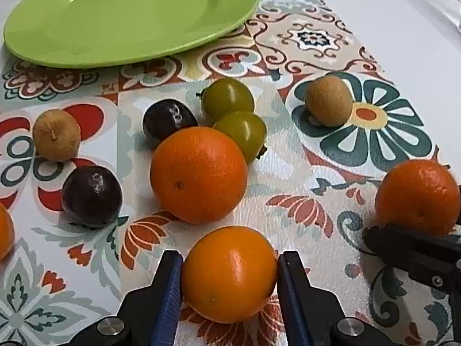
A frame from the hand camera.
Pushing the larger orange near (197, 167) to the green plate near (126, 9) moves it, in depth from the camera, farther
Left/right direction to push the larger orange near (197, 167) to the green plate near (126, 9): left.
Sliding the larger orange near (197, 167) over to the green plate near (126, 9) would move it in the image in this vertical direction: up.
